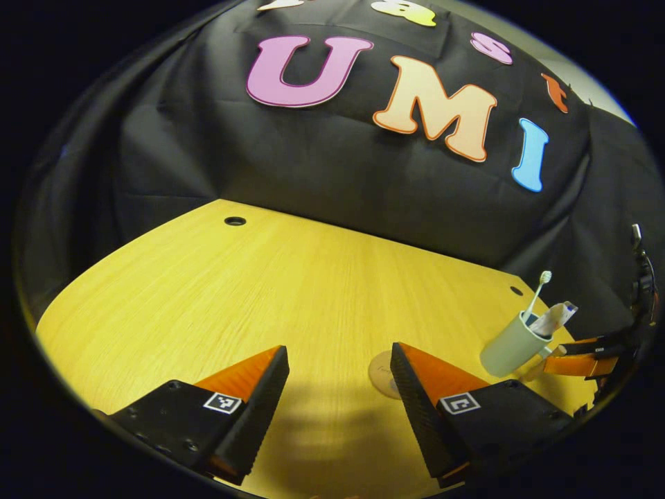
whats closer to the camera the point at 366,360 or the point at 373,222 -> The point at 366,360
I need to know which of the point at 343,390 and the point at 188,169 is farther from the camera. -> The point at 188,169
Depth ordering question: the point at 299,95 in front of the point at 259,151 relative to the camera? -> Yep
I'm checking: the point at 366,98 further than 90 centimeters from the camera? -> Nope
